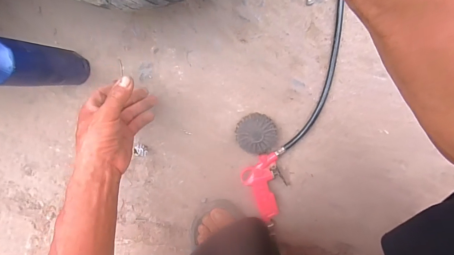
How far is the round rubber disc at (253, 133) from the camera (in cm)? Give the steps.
Opposite edges: (235, 133), (277, 133)
Actual size ≈ 7.6 cm
Size in pixels = 277 - 235 = 42 px
Focal length ≈ 280 px
Depth = focal length × actual size / size in pixels = 280 × 7.6 / 42 = 50.7 cm
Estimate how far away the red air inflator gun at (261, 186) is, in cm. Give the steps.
Opposite edges: (272, 152), (266, 223)
Actual size ≈ 13.3 cm
Size in pixels = √((272 - 266)² + (223 - 152)²) = 71 px
Depth = focal length × actual size / size in pixels = 280 × 13.3 / 71 = 52.5 cm
